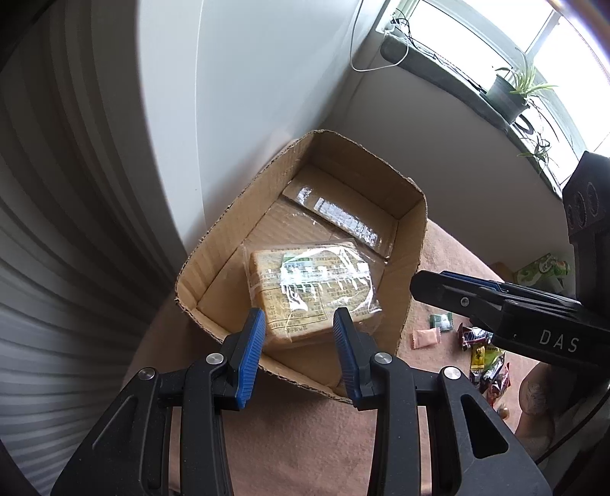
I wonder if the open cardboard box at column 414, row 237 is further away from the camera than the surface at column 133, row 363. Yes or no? yes
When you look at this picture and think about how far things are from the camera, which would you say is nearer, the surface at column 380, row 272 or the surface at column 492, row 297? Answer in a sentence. Comparing the surface at column 380, row 272 with the surface at column 492, row 297, the nearer to the camera is the surface at column 492, row 297.
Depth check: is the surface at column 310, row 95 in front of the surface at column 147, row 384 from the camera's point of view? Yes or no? no
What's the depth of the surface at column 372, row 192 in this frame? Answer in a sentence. The estimated depth of the surface at column 372, row 192 from the camera is 11.8 in.
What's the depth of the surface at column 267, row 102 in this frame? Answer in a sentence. The range from the camera to the surface at column 267, row 102 is 7.7 in.
